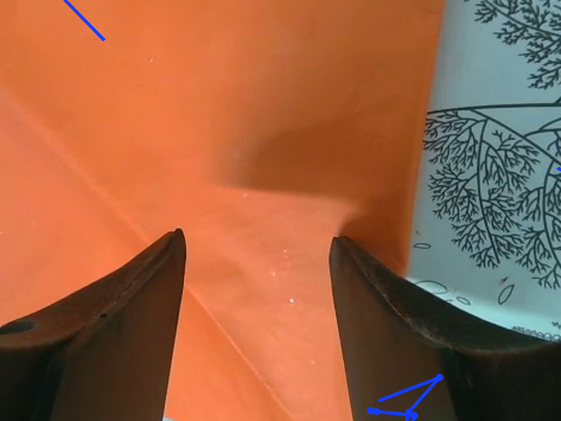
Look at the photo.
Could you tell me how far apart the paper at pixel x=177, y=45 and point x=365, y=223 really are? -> 8.3 cm
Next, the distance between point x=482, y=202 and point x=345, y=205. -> 3.9 cm
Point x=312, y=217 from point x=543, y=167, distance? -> 6.6 cm
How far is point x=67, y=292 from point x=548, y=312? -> 21.7 cm
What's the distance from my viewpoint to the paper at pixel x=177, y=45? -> 14.8 cm
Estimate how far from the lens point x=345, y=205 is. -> 14.4 cm
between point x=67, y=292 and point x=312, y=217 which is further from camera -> point x=67, y=292
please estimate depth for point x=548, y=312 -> 13.0 cm
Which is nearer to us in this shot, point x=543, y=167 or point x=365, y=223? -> point x=543, y=167
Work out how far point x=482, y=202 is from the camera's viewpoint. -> 12.5 cm
